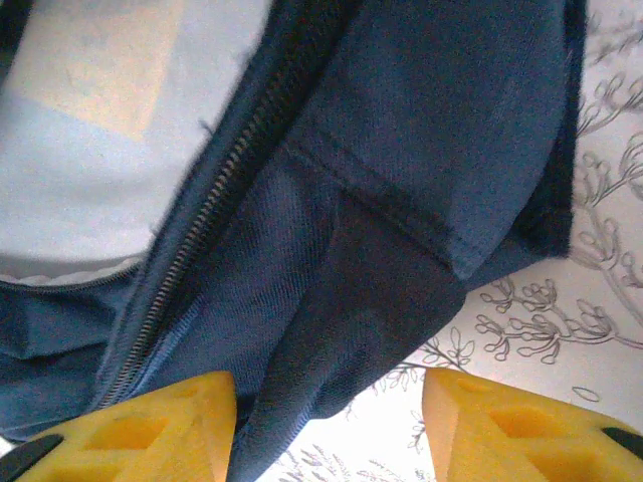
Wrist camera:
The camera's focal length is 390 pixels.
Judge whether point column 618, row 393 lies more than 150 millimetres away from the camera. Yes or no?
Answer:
no
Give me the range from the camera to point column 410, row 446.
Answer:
approximately 143 millimetres
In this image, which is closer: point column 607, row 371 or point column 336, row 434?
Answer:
point column 607, row 371
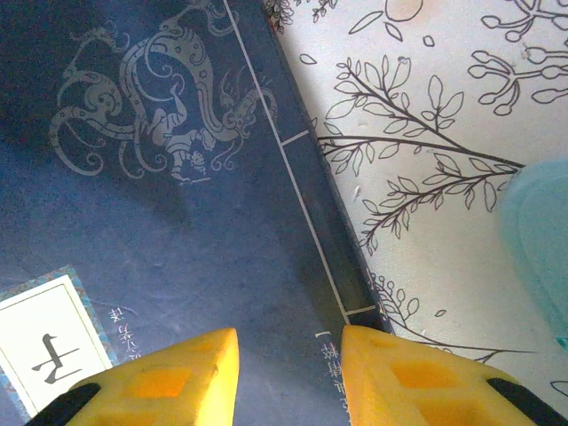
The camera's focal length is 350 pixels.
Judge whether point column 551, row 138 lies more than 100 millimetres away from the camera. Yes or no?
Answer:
no
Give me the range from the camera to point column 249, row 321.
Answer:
approximately 102 millimetres
